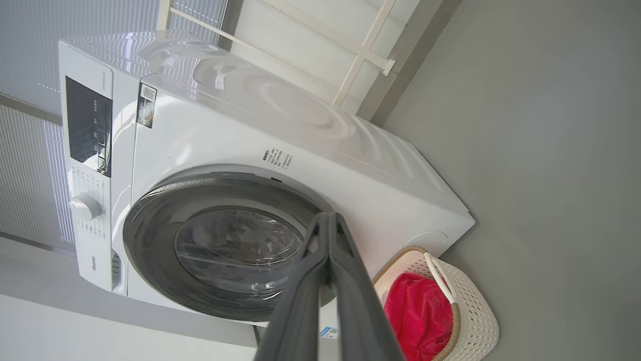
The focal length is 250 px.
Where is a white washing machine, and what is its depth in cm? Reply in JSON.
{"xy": [212, 154], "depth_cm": 42.4}
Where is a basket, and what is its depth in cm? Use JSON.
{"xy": [474, 330], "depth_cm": 40.1}
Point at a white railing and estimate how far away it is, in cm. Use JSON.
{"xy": [361, 49], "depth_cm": 120.2}
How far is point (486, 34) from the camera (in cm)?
78.9
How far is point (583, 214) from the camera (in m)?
0.400
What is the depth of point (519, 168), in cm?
54.0
